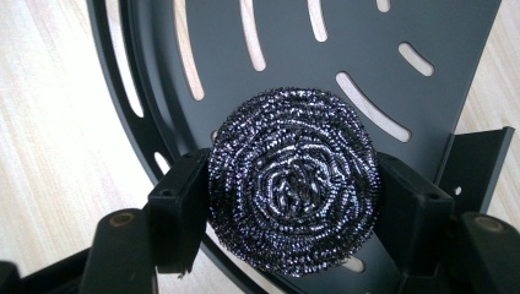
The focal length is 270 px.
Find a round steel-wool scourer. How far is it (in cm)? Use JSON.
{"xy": [294, 183], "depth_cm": 6.8}
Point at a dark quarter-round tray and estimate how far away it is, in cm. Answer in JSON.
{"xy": [440, 27], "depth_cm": 15.2}
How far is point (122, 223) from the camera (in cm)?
6.3
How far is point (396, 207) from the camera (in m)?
0.072
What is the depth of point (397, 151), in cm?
15.3
